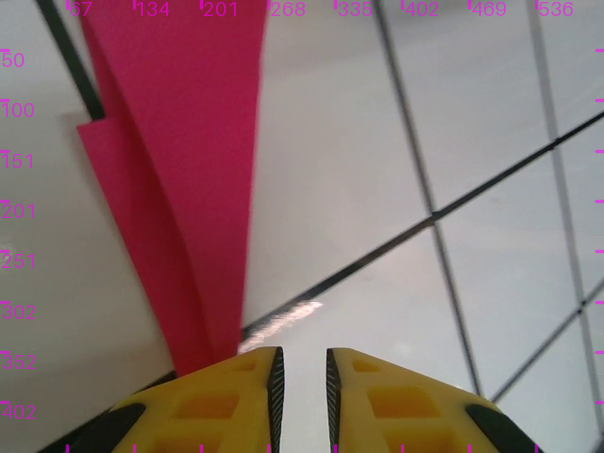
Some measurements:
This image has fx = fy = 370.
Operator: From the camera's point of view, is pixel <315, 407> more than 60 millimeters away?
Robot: yes
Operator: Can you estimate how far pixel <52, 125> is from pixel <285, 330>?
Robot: ~84 millimeters
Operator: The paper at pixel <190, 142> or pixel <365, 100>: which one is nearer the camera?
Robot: the paper at pixel <190, 142>
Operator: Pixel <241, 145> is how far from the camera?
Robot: ~107 millimeters
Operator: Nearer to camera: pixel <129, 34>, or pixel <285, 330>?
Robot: pixel <129, 34>
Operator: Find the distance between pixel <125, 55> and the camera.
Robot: ~91 millimeters
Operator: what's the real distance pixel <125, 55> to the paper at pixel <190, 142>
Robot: ~25 millimeters
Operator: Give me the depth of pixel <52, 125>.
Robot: ~85 millimeters
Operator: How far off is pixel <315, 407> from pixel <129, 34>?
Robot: ~124 millimeters
